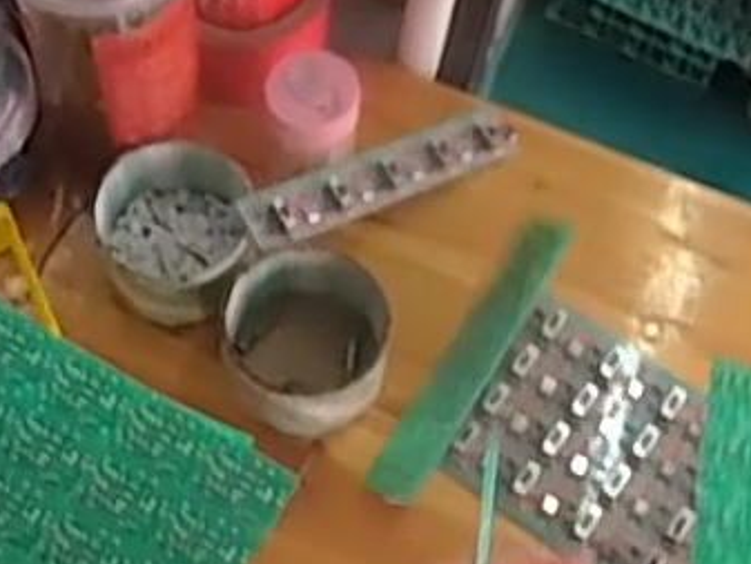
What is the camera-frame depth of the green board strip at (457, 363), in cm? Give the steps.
Opposite edges: (560, 223), (383, 500)
True size across the line of sight ≈ 16.5 cm
Apparent size = √((560 - 383)² + (500 - 223)²) = 329 px
Focal length ≈ 1260 px
Distance = focal length × true size / apparent size = 1260 × 16.5 / 329 = 63.2 cm
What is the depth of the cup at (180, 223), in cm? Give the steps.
Opposite edges: (172, 141), (172, 328)
True size across the line of sight ≈ 9.6 cm
Apparent size = 328 - 141 = 187 px
Distance = focal length × true size / apparent size = 1260 × 9.6 / 187 = 64.7 cm
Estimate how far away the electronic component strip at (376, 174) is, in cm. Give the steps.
Opposite edges: (246, 230), (512, 127)
True size across the line of sight ≈ 14.9 cm
Apparent size = √((512 - 246)² + (230 - 127)²) = 285 px
Distance = focal length × true size / apparent size = 1260 × 14.9 / 285 = 65.9 cm
